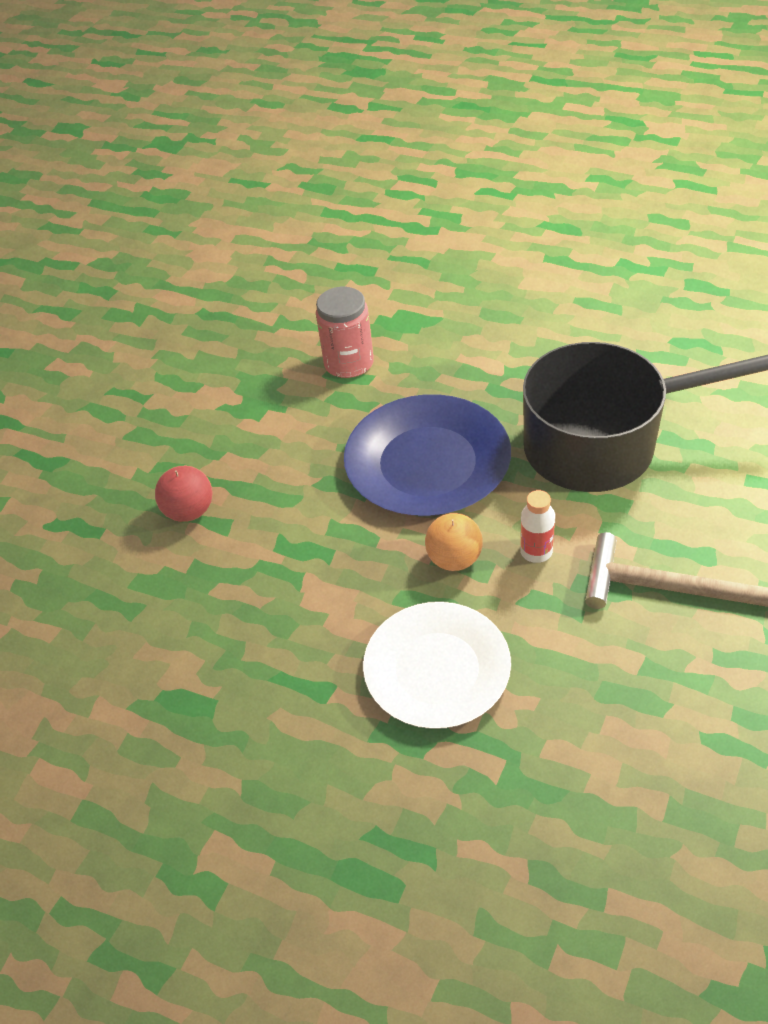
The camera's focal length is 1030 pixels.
When the jar seen at (344, 332) and the hammer seen at (659, 579) are compared by distance to the camera, the closer is the hammer.
In camera coordinates, the plate seen at (427, 454) has a depth of one hundred fifty-seven centimetres.
The distance between the lens and the pot seen at (602, 407) is one hundred sixty centimetres.
Pixel (496, 243) is at a depth of one hundred ninety-one centimetres.
Out of pixel (409, 662) and pixel (328, 347), closest to the camera is pixel (409, 662).
Seen from the camera, pixel (139, 841) lies at a depth of one hundred twenty centimetres.
Pixel (405, 644) lies at roughly one hundred thirty-five centimetres from the camera.
